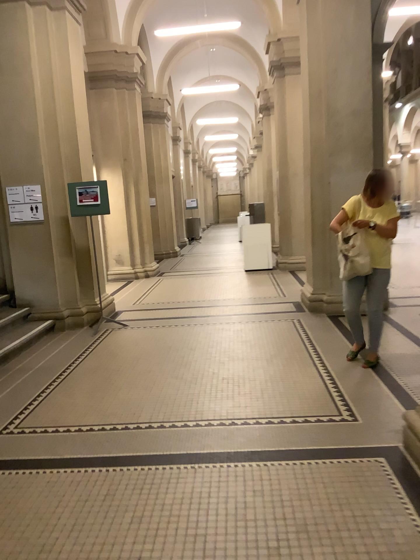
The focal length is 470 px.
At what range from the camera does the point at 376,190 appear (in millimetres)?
3838

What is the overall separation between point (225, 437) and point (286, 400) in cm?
67

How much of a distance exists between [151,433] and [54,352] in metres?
2.28

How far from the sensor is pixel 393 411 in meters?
3.10

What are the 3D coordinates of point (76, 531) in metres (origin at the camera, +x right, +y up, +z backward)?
(-0.61, -1.15, -2.12)

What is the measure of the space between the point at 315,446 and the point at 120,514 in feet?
3.79

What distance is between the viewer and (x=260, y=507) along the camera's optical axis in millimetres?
2201

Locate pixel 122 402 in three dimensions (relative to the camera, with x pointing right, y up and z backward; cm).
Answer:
(-66, -93, -351)

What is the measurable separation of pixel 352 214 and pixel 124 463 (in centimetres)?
260

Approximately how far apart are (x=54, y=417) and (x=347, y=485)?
2.06 meters

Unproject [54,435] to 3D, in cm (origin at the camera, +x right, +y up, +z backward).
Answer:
(-102, -103, -306)

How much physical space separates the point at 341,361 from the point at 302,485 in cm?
193

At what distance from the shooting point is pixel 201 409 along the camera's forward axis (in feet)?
10.9

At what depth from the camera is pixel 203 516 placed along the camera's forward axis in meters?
2.17

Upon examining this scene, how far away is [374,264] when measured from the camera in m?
3.85

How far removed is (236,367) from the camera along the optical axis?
4.10 m

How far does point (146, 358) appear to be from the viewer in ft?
14.7

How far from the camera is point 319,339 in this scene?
4770mm
